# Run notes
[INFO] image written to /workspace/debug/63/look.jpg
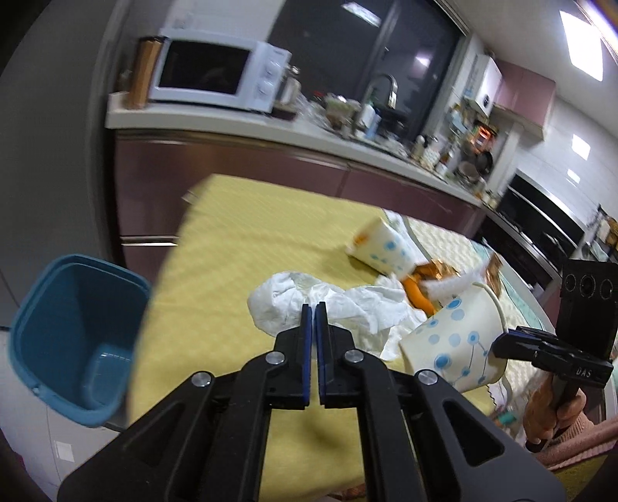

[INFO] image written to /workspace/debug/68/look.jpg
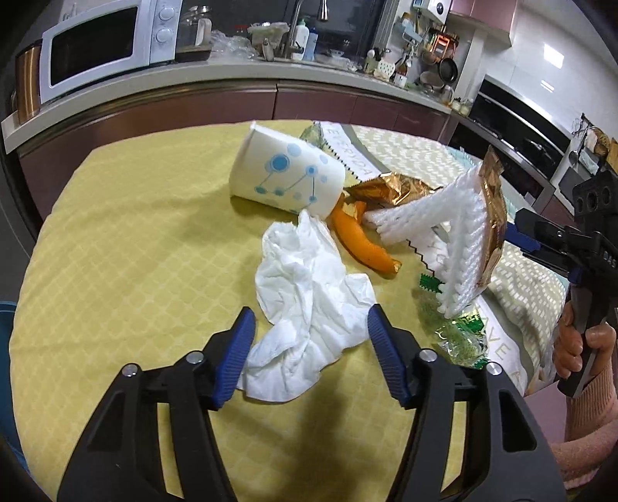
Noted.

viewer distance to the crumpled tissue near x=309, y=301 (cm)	12.4
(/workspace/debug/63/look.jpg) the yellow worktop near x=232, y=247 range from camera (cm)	26.5
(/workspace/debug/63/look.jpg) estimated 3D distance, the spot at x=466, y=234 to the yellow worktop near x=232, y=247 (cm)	201.0
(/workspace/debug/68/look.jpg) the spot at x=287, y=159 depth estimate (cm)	14.0
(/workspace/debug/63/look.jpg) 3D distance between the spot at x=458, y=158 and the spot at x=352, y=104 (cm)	156.4
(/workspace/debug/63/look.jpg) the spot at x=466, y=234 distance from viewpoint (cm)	171.5
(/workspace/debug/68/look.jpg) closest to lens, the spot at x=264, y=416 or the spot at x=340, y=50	spot at x=264, y=416
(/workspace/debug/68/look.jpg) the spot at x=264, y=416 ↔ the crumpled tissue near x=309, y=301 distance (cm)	6.4
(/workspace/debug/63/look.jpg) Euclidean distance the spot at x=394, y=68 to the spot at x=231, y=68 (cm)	131.8
